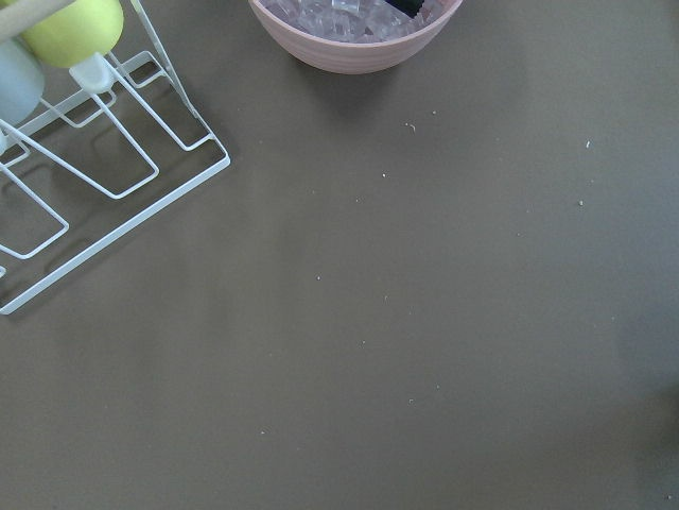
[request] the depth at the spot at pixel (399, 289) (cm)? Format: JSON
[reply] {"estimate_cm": 42.4}
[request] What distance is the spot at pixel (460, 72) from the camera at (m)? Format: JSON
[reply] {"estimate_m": 0.472}
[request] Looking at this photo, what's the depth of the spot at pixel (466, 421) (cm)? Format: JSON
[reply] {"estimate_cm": 40.2}
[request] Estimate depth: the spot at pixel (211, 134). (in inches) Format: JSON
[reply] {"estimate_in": 17.1}
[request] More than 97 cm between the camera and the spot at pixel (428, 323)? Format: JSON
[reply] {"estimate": false}
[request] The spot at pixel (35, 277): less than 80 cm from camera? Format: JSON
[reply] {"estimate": true}
